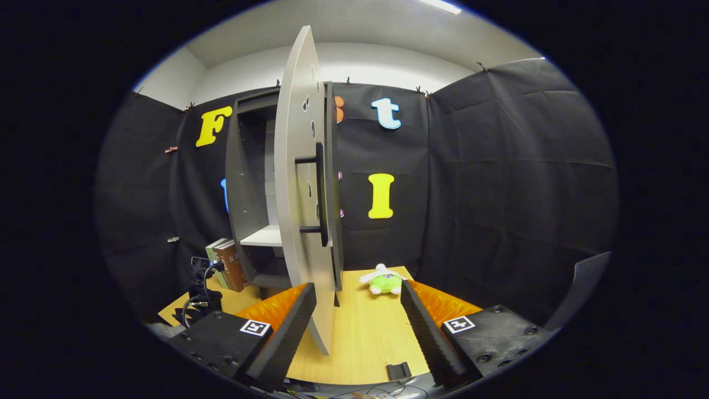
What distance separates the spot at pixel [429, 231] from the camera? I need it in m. around 1.09 metres
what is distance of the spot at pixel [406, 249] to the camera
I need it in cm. around 113 centimetres
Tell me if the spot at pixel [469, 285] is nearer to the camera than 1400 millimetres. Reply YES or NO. YES
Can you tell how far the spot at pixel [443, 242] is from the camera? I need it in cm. around 99 centimetres
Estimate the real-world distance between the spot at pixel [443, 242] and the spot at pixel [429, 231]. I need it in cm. around 14 centimetres
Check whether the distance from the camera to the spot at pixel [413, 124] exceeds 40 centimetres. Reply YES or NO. YES
